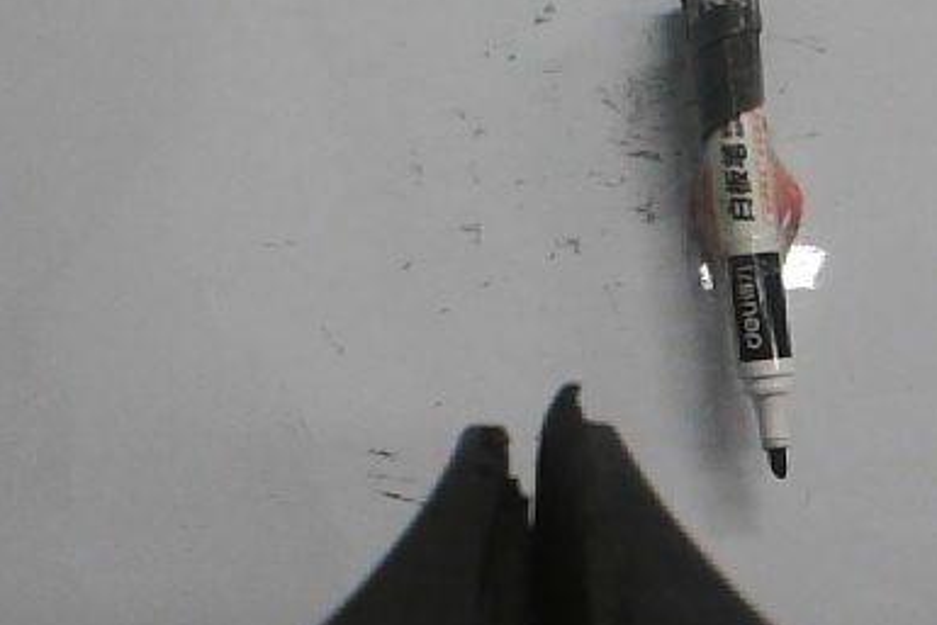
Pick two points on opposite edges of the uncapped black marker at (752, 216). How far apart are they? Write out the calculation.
Physical span ≈ 2.0 cm
Endpoints: (706, 221), (779, 214)
Apparent span = √((779 − 706)² + (221 − 214)²) = 73 px
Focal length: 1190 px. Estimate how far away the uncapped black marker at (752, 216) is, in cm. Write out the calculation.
Depth = focal length × physical span / apparent span = 1190 × 2.0 / 73 = 32.6 cm
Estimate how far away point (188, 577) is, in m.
0.359
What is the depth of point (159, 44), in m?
0.380
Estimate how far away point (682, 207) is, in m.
0.353
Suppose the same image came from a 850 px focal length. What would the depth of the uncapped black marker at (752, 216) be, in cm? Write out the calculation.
Depth = focal length × physical span / apparent span = 850 × 2.0 / 73 = 23.3 cm
